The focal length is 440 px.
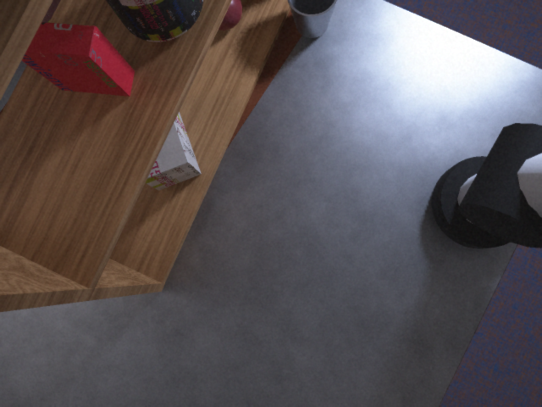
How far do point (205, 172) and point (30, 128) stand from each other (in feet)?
0.813

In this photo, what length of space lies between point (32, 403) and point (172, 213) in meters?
0.333

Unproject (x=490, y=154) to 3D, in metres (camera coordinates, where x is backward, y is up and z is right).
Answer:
(-0.487, 0.054, 0.242)

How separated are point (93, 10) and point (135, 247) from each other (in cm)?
31.6

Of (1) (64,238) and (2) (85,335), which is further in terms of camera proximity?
(2) (85,335)

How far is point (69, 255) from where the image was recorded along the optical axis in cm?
42.2

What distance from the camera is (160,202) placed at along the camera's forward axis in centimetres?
64.2

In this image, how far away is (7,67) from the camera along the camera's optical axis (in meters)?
0.229

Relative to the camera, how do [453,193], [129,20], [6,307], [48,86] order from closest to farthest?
[6,307] → [129,20] → [48,86] → [453,193]

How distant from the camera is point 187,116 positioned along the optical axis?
65.9cm

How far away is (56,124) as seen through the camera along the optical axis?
44.5 centimetres

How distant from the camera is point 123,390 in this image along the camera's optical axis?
0.619 meters

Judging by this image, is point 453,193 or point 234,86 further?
point 234,86

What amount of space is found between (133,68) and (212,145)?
215 millimetres

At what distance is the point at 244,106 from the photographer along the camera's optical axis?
0.659 meters

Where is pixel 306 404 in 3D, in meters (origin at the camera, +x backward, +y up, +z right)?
(-0.596, -0.271, 0.049)

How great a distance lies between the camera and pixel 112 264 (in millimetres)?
600
